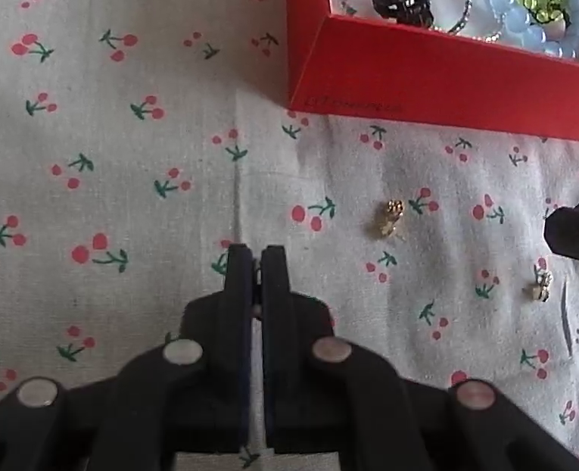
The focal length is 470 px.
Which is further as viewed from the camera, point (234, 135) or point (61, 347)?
point (234, 135)

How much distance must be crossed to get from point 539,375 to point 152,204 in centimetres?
16.6

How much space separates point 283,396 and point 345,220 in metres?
0.104

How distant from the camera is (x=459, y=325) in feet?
0.557

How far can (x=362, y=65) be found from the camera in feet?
0.490

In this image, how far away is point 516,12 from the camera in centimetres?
16.6

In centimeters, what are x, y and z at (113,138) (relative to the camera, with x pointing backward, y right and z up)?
(-15.1, -6.1, 3.2)

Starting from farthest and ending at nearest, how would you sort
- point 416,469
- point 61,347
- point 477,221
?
1. point 477,221
2. point 61,347
3. point 416,469

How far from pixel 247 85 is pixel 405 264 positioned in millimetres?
91

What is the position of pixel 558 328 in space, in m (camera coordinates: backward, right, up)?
(-0.178, 0.117, -0.046)

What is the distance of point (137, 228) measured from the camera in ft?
0.487

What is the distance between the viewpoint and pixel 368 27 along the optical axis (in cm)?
13.0

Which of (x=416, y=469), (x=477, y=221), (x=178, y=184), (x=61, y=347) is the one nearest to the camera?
(x=416, y=469)

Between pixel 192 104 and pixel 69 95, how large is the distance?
1.81 inches

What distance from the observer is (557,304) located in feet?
0.597

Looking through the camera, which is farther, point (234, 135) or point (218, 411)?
point (234, 135)

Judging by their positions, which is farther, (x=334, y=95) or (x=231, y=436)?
(x=334, y=95)

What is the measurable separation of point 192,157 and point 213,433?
0.108 meters

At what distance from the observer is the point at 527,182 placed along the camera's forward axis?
0.638 feet

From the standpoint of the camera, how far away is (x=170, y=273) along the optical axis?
14.8 centimetres

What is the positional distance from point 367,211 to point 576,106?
110 mm

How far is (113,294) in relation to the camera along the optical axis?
0.142 m

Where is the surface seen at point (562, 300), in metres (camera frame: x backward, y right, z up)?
(-0.183, 0.122, -0.034)
